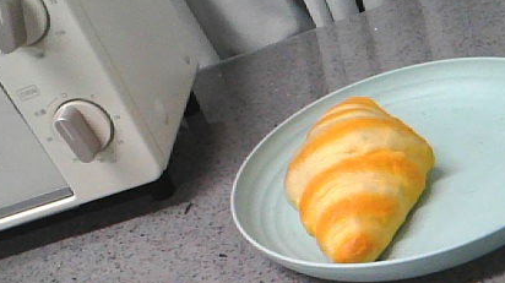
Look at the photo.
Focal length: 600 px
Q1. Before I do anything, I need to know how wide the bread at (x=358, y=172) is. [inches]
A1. 2.7 in

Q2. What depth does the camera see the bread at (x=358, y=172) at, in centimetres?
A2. 30.0 cm

